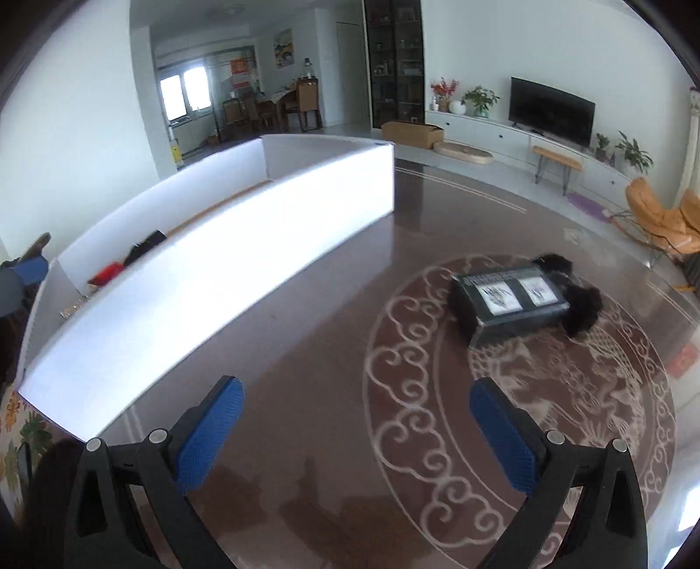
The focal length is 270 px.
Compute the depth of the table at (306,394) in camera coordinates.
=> Depth: 191 mm.
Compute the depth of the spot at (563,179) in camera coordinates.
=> Depth: 1742 mm.
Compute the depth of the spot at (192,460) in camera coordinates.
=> Depth: 61 mm.
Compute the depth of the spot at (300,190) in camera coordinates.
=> Depth: 246 mm.
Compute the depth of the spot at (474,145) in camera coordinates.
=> Depth: 2267 mm.
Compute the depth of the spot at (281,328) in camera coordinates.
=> Depth: 238 mm.
